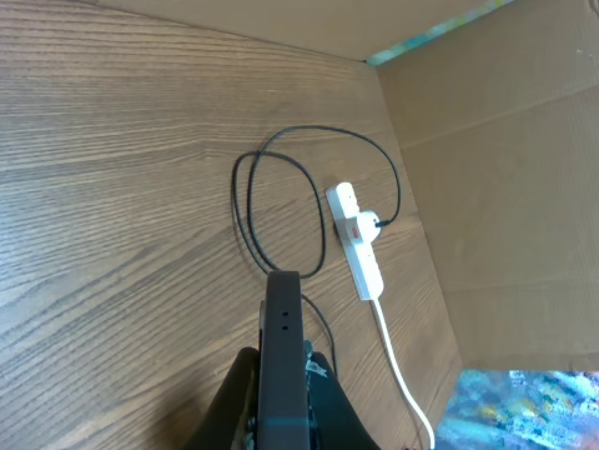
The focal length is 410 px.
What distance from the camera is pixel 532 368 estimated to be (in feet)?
3.14

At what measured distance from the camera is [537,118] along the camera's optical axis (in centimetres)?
85.1

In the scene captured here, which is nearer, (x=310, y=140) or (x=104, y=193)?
(x=104, y=193)

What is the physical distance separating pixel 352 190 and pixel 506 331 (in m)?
0.57

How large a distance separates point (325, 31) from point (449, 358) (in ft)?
2.58

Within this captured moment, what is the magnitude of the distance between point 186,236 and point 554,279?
82.4 cm

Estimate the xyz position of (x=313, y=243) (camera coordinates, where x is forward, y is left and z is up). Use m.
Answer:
(0.636, -0.022, -0.028)

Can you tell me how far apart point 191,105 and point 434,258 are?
0.75 meters

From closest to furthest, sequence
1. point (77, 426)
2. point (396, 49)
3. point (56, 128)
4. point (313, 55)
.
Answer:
point (77, 426), point (56, 128), point (313, 55), point (396, 49)

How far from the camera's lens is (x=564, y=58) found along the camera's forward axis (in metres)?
0.81

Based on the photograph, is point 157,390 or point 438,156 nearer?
point 157,390

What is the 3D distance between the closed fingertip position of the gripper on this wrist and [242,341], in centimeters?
40.1

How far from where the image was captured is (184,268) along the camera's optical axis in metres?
0.43

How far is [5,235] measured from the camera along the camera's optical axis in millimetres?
307

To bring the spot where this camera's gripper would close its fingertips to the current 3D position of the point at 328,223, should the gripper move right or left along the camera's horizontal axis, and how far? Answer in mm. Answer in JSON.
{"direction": "right", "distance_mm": 52}

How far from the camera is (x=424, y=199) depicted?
1014 mm

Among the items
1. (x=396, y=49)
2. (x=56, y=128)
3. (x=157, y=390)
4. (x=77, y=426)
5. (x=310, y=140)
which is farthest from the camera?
(x=396, y=49)

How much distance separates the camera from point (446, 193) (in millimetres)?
983

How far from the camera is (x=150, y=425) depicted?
36.8 cm

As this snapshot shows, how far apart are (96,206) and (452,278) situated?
873mm

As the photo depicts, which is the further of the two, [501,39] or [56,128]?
[501,39]

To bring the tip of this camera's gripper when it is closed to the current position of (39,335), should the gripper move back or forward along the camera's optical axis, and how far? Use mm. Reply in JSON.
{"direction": "forward", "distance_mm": 216}

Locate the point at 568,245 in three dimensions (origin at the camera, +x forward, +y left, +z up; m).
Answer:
(0.867, -0.570, -0.044)

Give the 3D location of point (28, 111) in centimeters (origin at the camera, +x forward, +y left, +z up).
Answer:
(33.9, 23.3, 9.7)

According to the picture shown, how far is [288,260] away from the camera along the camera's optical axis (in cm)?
57.8

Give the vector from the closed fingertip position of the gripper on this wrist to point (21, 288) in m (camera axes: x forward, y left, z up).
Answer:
(0.214, 0.214, -0.015)

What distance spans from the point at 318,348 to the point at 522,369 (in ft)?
2.14
